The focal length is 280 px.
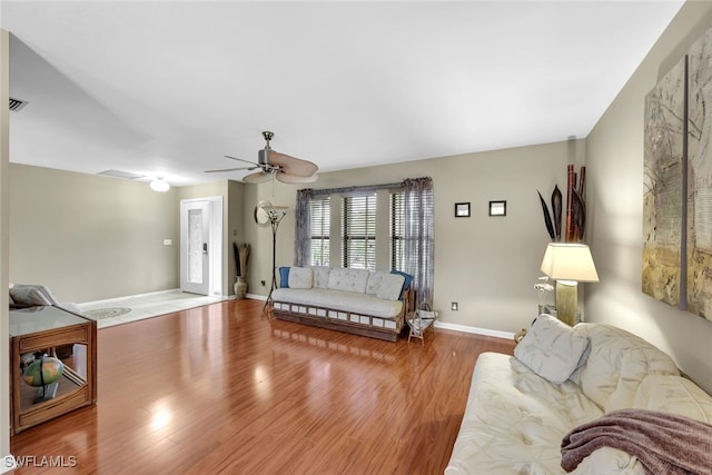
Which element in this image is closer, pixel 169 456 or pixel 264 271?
pixel 169 456

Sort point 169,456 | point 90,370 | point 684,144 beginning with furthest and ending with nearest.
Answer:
1. point 90,370
2. point 169,456
3. point 684,144

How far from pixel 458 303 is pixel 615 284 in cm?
197

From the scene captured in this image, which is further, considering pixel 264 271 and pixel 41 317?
pixel 264 271

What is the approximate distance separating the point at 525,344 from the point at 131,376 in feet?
11.5

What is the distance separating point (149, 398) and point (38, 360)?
820mm

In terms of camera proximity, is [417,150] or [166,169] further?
[166,169]

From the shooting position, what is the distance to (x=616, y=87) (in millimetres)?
2240

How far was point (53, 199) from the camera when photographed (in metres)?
4.87

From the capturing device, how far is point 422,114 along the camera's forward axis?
2.75 m

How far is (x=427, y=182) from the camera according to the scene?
4.25 metres

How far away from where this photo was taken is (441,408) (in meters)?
2.24

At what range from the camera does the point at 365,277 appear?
4.46 m

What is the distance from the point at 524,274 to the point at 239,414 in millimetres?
3545

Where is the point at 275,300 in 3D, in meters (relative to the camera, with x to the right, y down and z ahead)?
(-1.31, 1.03, 4.64)

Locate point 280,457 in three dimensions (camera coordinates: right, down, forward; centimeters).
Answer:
(-46, 136, 175)

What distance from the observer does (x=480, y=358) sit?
7.21 ft

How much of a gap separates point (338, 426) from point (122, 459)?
1.33 meters

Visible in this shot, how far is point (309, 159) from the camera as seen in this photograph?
14.2ft

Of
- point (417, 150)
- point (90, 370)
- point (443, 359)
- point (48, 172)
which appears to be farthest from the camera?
point (48, 172)

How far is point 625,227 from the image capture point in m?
2.13

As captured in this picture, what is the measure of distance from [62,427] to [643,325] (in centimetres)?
402

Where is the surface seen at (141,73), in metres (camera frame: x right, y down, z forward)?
(-1.57, -1.20, 2.09)
